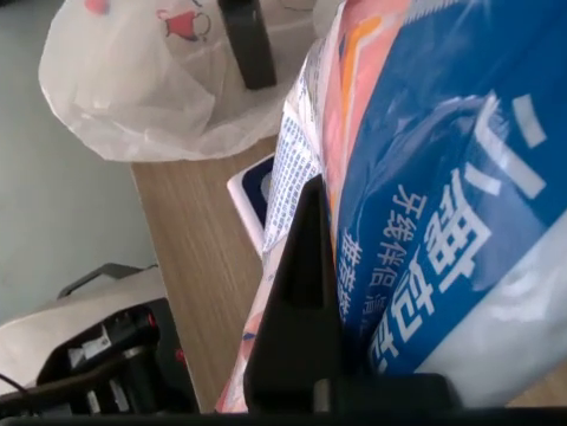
Q: I want to know how far the surface at [441, 251] is from the camera. Tell me briefly.
A: Maybe 6.2 cm.
Q: I want to know how far the surface at [337, 301] is from the camera. Tell me briefly.
A: Maybe 8.6 cm.
Q: I want to know how far the pouch @ [504, 202] is from the camera. Tell me briefly.
A: Maybe 5.0 cm.
Q: I want to know how far the surface at [208, 366] is from the camera. Tell me briefly.
A: Maybe 30.1 cm.
